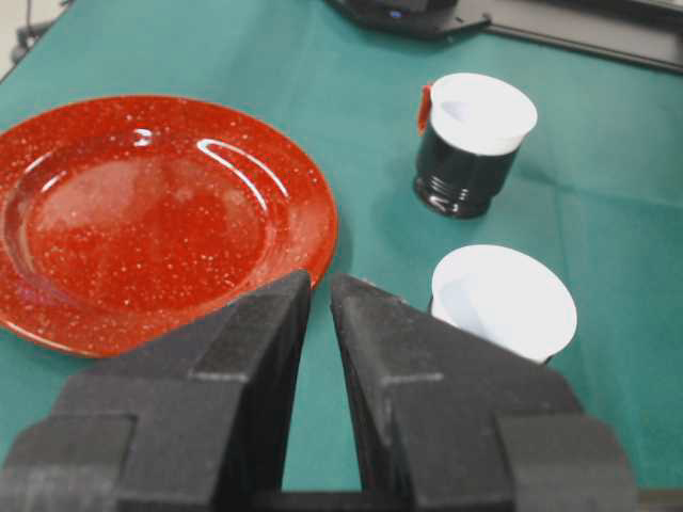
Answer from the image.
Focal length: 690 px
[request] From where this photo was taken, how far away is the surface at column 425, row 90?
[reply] I'd say 547 mm.
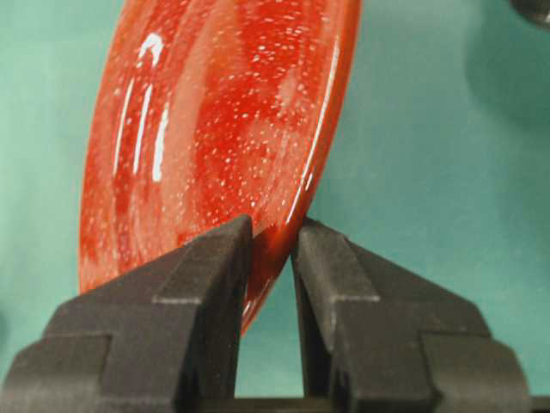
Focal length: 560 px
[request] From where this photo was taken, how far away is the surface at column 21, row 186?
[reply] I'd say 357 mm.
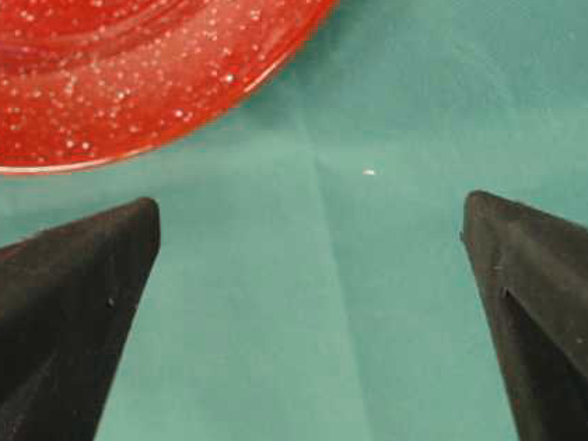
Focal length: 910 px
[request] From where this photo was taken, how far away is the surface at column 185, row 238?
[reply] I'd say 309 mm.
